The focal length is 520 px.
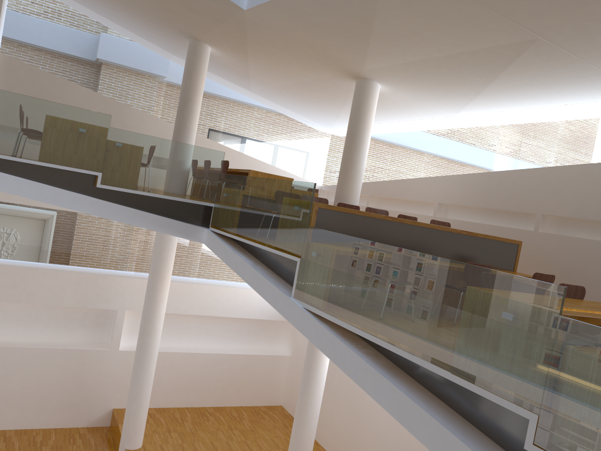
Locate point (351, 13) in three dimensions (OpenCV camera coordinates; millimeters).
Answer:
(627, -2589, 6351)

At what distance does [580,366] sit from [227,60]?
9.09 m

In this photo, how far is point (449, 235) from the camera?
6316 mm

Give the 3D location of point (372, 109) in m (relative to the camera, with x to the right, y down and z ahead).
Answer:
(1.23, -1.98, 8.89)

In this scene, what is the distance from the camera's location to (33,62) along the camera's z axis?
34.3 feet

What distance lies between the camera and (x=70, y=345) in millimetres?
11357

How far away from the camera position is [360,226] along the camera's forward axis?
5724mm

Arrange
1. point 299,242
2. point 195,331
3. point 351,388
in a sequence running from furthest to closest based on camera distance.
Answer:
1. point 195,331
2. point 351,388
3. point 299,242

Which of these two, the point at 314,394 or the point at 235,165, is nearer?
the point at 314,394

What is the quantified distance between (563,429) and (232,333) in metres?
11.0

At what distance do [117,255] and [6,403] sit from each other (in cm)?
368

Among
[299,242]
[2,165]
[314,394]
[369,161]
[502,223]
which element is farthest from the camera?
[369,161]

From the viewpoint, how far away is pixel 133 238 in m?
11.7

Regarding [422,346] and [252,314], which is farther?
[252,314]

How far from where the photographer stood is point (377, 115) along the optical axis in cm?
1090

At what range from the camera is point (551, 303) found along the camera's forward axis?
3067 mm

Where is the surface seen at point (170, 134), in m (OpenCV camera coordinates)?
(-2.89, -2.03, 11.57)

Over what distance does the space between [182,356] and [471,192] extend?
7591 mm

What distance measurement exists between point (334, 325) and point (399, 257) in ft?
3.78

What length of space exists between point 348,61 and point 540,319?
6.08m

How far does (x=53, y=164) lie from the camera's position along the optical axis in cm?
658

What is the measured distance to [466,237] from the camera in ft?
21.2

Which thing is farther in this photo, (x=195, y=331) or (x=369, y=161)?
(x=195, y=331)
